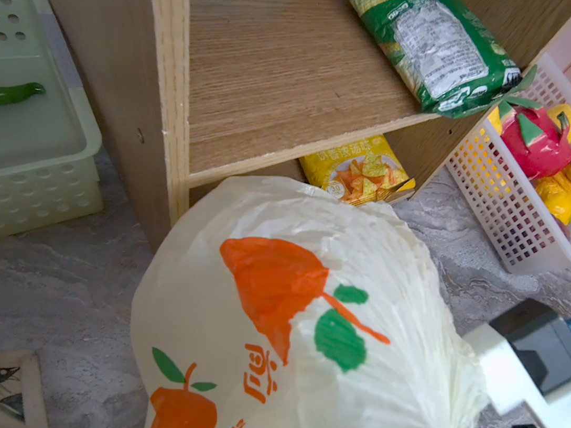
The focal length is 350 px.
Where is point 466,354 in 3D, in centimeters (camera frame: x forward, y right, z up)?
(12.8, 7.3, -5.3)

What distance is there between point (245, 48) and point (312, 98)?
0.175 feet

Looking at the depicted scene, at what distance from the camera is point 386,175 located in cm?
40.9

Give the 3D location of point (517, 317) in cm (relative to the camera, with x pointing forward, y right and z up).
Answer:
(14.6, 10.8, -4.4)

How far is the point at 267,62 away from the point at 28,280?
0.836ft

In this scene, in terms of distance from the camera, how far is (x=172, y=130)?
0.532ft

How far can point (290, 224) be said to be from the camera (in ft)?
0.472

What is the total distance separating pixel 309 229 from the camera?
0.137 metres

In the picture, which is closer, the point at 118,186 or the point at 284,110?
the point at 284,110

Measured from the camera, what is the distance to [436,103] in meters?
0.250

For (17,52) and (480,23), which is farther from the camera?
(17,52)

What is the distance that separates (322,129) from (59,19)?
26.1 centimetres

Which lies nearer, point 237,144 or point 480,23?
point 237,144

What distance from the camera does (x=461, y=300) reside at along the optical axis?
40.3 cm

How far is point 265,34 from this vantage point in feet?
0.873

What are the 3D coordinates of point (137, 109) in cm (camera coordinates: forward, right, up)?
(19.0, -7.0, 4.6)

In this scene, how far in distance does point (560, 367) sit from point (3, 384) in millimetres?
348

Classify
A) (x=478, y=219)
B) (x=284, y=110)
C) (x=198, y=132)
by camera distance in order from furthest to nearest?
1. (x=478, y=219)
2. (x=284, y=110)
3. (x=198, y=132)

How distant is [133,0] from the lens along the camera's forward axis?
13.5cm

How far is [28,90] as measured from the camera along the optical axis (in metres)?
0.393

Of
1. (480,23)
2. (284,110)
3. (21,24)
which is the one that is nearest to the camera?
(284,110)

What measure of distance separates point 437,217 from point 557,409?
352mm

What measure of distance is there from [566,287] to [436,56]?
0.421m
